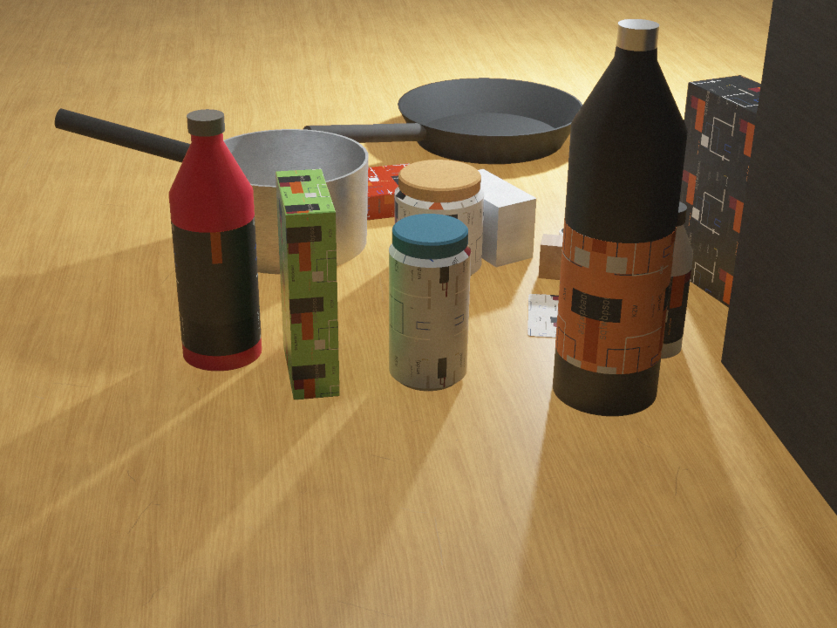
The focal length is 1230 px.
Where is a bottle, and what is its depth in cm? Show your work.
Pixel: (619, 232)
Opposite edges: (603, 415), (639, 19)
Span in the image = sqrt((639 - 603)^2 + (415 - 19)^2) = 398 px
Real span: about 31.6 cm
Depth = focal length * real span / span in the image = 1230 * 31.6 / 398 = 97.7 cm
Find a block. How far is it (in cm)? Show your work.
Pixel: (550, 256)
Opposite edges: (548, 278), (552, 234)
Span in the image = sqrt((552 - 548)^2 + (278 - 234)^2) = 44 px
Real span: about 4.3 cm
Depth = focal length * real span / span in the image = 1230 * 4.3 / 44 = 120.2 cm
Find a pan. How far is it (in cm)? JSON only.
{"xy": [477, 116], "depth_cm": 166.7}
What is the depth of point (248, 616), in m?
0.787
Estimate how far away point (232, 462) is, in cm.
93.9
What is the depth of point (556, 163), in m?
1.522
